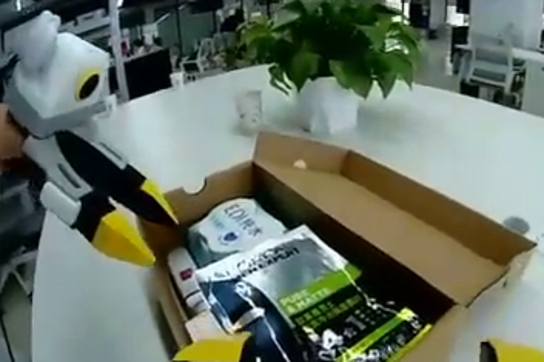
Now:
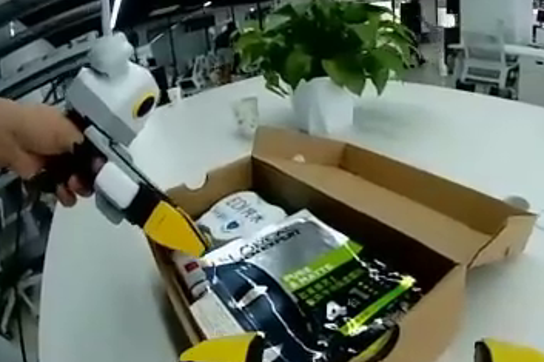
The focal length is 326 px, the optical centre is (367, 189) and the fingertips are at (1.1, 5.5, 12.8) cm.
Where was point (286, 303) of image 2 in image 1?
[283, 328]
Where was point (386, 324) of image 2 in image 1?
[381, 357]
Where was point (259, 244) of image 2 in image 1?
[257, 260]
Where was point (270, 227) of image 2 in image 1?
[268, 242]
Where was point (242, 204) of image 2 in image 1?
[241, 213]
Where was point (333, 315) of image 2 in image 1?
[329, 344]
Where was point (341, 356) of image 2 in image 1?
out of view
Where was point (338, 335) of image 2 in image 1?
out of view
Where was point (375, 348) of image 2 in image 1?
out of view
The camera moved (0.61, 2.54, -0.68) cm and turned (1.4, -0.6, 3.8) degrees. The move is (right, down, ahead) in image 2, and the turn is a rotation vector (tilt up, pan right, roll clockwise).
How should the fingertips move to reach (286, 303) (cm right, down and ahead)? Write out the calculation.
In image 1: (283, 328)
Lens distortion: too large to triangulate
Estimated depth ≈ 20.3 cm
Right of the camera ≈ -5.4 cm
Down from the camera ≈ 7.6 cm
Offset = (right, down, depth) − fingertips = (-5.4, 7.6, 20.3) − (1.1, 5.5, 12.8) = (-6.5, 2.1, 7.5) cm
Between the fingers? no
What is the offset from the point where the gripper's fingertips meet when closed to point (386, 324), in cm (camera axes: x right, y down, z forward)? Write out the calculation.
In image 1: (381, 357)
Lens distortion: too large to triangulate
Estimated depth ≈ 19.0 cm
Right of the camera ≈ 1.1 cm
Down from the camera ≈ 8.4 cm
Offset = (right, down, depth) − fingertips = (1.1, 8.4, 19.0) − (1.1, 5.5, 12.8) = (0.0, 2.9, 6.2) cm
Between the fingers? no
